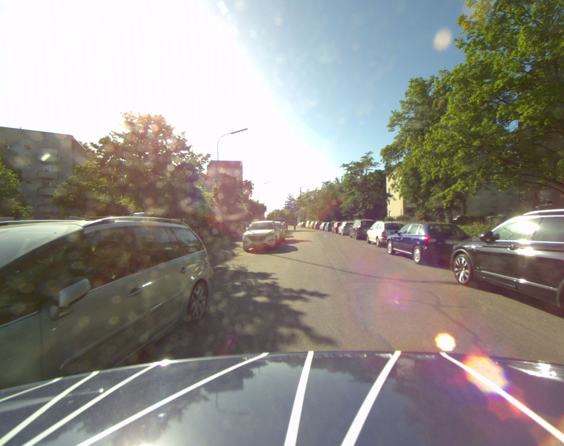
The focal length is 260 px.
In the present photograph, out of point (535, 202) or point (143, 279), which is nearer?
point (143, 279)

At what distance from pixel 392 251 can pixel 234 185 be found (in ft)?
69.7

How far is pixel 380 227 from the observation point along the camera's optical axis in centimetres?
1388

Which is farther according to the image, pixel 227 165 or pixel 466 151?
pixel 227 165

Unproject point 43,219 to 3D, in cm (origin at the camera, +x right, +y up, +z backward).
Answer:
(-3859, 55, -4726)

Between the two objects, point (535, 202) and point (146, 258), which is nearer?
point (146, 258)

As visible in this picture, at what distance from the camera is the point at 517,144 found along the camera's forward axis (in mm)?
10681

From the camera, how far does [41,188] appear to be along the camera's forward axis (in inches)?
1822

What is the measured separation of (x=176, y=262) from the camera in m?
3.85

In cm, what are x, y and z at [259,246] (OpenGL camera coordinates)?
(-107, -125, -1391)

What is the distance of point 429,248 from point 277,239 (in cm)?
952

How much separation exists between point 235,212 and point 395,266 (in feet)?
77.8

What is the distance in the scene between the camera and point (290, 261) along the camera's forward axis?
1038 cm

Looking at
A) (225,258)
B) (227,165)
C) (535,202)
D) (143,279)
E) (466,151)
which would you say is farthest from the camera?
(227,165)

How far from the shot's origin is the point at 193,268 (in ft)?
13.7

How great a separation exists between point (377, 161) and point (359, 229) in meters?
27.9

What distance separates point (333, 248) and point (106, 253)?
11949 mm

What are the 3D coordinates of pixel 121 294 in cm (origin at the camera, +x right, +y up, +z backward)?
(-155, -71, -275)

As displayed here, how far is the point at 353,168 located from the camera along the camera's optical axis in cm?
4442

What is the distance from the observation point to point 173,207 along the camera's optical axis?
16.9m

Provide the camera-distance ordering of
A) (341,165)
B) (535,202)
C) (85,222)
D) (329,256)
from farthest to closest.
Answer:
(341,165) → (535,202) → (85,222) → (329,256)

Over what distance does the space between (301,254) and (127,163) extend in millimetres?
9724

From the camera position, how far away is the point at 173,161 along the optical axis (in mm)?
13656
